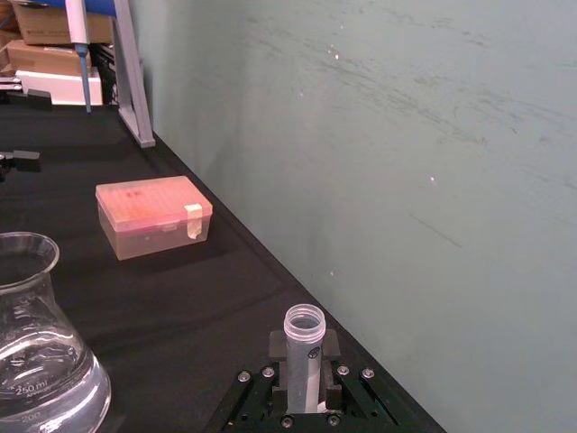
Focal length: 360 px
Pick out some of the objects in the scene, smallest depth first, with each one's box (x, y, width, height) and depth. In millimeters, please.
1. glass erlenmeyer flask: [0, 233, 111, 200], 214 mm
2. pink plastic box: [96, 176, 117, 84], 395 mm
3. white blue pipette: [66, 0, 25, 113], 508 mm
4. cardboard box: [6, 40, 75, 35], 1490 mm
5. cardboard box: [12, 0, 100, 45], 1515 mm

